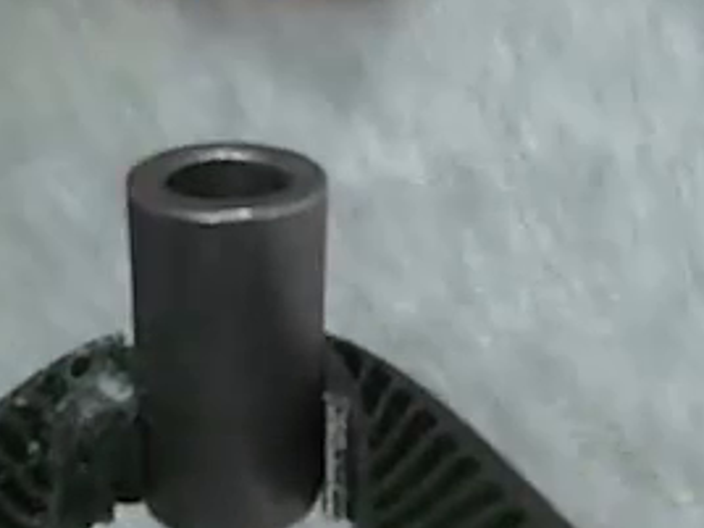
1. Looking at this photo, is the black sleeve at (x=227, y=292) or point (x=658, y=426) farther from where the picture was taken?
point (x=658, y=426)
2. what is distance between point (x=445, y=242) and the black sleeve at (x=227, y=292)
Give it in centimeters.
15.7 cm
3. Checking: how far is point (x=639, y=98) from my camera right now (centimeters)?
29.5 cm
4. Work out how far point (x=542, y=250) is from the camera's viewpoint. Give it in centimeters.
27.3 cm
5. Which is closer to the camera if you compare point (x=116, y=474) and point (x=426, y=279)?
point (x=116, y=474)
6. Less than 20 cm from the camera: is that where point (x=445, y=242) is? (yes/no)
no
